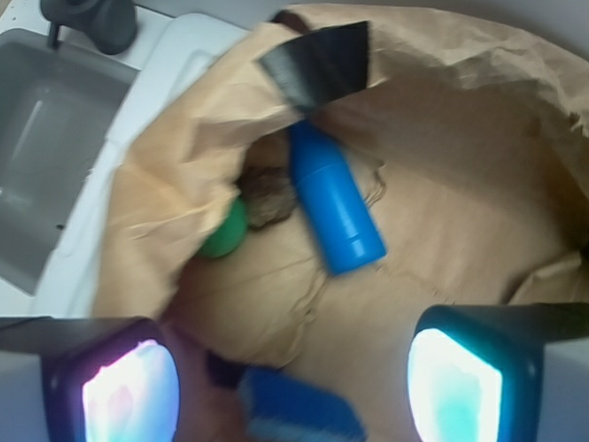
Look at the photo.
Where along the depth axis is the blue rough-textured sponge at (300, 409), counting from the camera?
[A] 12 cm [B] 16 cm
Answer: B
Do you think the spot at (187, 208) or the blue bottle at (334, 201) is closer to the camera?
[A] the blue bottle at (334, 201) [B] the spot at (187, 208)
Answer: B
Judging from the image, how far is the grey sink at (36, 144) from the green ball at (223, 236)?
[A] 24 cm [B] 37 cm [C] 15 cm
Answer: A
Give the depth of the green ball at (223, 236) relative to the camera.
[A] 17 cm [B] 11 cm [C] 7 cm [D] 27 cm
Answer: A
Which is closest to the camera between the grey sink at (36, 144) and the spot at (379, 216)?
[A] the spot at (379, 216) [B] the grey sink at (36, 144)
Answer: A
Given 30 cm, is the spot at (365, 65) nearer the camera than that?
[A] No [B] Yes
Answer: B
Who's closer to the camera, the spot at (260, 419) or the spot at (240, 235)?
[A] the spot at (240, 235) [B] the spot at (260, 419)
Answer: B
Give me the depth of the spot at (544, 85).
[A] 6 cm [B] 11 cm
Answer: B
